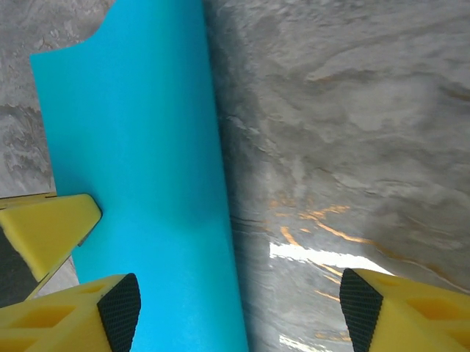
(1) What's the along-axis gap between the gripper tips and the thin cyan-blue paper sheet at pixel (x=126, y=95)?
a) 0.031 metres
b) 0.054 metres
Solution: b
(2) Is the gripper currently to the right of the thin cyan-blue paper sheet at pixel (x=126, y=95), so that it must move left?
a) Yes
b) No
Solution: a
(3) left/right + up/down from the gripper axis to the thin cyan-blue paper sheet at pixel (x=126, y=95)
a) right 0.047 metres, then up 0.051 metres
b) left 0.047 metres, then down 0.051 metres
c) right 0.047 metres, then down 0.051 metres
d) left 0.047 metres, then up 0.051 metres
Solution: d
